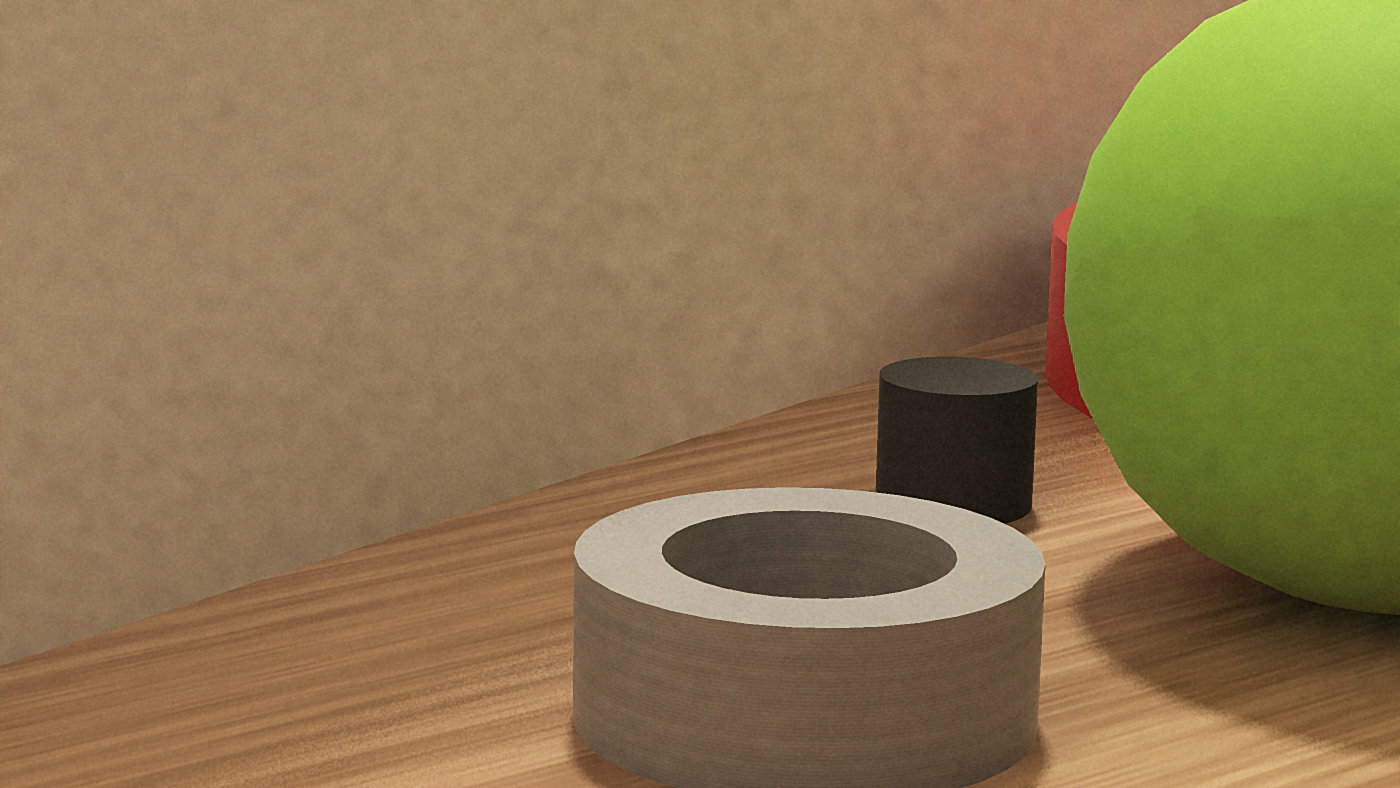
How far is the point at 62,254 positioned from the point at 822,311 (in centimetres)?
15.5

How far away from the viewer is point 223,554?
1.253 feet

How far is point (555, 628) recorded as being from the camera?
1.220ft

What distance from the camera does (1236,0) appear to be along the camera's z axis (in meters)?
0.570

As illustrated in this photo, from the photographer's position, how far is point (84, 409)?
360 mm

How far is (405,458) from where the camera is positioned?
1.332 ft

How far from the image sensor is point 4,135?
1.127 feet

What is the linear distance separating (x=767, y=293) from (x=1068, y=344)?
48 mm

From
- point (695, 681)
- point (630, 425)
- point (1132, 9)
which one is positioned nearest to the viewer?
point (695, 681)

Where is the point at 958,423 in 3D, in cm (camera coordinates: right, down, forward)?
(3.4, 0.4, 41.1)

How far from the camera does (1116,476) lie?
17.35 inches

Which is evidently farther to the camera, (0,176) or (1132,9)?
(1132,9)

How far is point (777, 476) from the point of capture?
438 millimetres

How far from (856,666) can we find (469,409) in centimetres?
11.2

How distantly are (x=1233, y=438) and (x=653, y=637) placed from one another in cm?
7.7

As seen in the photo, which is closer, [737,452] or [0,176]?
[0,176]

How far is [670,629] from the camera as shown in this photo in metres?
0.319

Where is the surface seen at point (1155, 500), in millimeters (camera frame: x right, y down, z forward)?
(55, 13, 375)

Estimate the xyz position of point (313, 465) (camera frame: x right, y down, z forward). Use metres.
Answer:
(-0.048, 0.009, 0.392)

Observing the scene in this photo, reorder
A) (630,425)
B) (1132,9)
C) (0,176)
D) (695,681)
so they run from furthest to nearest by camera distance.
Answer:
1. (1132,9)
2. (630,425)
3. (0,176)
4. (695,681)

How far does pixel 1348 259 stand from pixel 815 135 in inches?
5.45

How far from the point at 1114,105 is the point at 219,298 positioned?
0.214 m

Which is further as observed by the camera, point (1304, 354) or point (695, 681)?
point (1304, 354)
